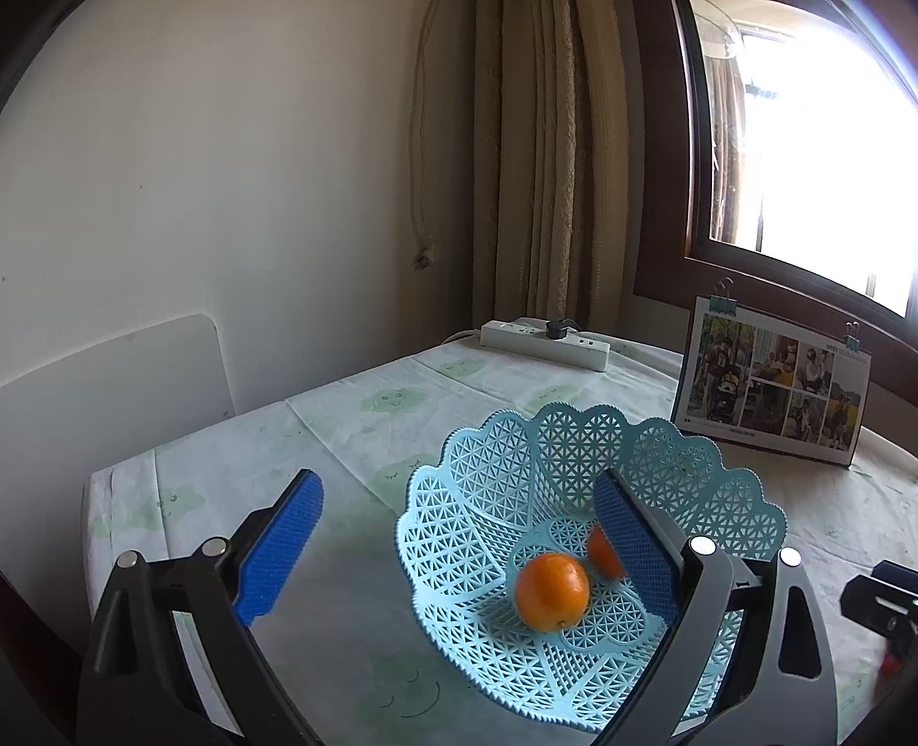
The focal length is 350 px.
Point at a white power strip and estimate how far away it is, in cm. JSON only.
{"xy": [578, 350], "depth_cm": 45.1}
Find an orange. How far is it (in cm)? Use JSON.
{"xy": [552, 583], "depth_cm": 13.3}
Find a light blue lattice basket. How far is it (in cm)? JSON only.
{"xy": [508, 493], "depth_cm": 21.7}
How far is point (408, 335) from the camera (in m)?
0.812
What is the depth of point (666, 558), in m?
0.063
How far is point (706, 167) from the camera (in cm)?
59.6
